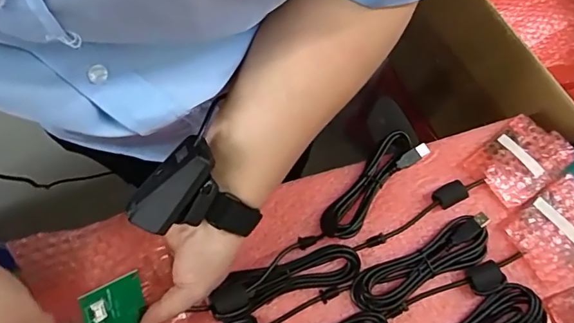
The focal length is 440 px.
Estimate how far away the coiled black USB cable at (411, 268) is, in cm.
42.9
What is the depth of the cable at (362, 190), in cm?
46.9
